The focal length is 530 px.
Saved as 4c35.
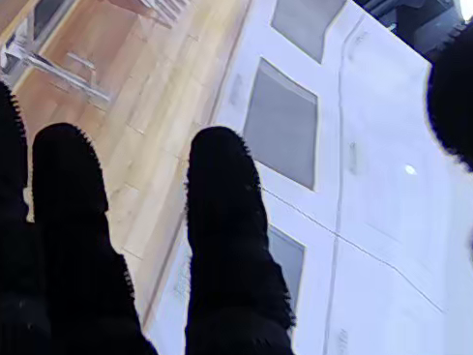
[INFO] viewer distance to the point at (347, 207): 83.6 cm.
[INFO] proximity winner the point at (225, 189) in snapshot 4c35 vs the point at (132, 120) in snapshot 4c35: The point at (225, 189) in snapshot 4c35.
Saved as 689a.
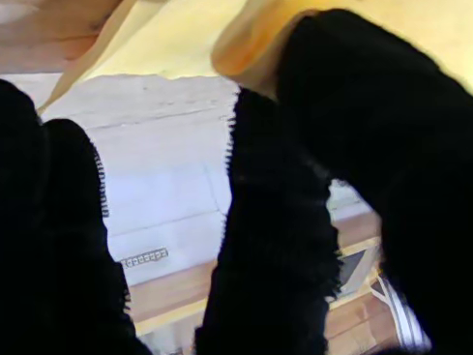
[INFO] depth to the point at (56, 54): 15.4 cm.
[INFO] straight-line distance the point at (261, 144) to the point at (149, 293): 42.9 cm.
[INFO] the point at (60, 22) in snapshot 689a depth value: 13.1 cm.
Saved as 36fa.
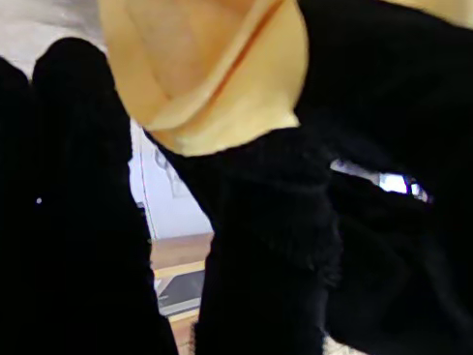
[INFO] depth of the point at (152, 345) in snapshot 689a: 50.2 cm.
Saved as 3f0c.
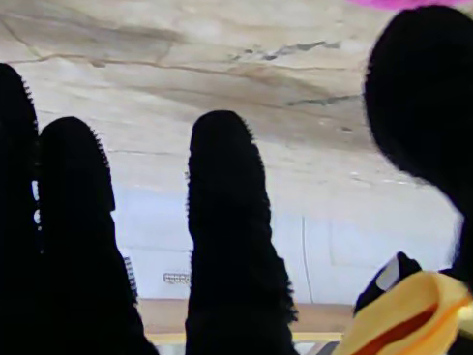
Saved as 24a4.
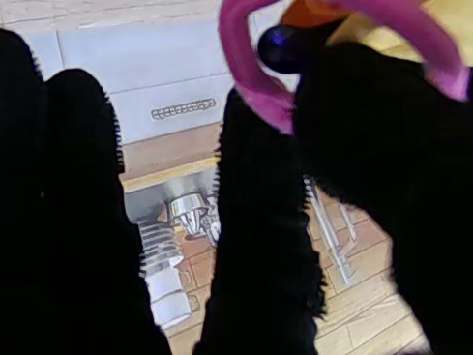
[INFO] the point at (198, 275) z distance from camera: 50.0 cm.
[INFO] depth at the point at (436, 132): 7.5 cm.
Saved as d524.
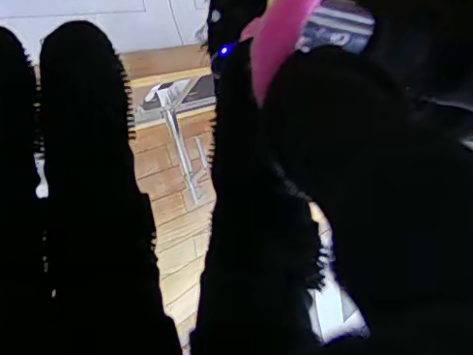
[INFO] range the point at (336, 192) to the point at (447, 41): 6.9 cm.
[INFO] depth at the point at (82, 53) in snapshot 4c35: 65.5 cm.
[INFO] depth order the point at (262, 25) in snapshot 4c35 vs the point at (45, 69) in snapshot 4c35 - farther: The point at (262, 25) in snapshot 4c35.
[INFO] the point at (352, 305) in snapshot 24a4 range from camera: 60.7 cm.
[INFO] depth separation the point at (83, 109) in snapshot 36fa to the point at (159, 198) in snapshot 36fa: 55.9 cm.
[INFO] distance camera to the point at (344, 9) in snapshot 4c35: 109.3 cm.
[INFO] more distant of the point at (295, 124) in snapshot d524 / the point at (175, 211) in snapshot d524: The point at (175, 211) in snapshot d524.
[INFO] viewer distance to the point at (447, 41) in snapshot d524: 12.9 cm.
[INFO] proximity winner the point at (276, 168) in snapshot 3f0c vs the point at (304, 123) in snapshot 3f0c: The point at (304, 123) in snapshot 3f0c.
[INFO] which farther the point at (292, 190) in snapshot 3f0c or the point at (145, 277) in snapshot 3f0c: The point at (145, 277) in snapshot 3f0c.
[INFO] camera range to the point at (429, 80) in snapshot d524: 13.5 cm.
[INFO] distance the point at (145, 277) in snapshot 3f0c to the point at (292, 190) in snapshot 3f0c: 18.9 cm.
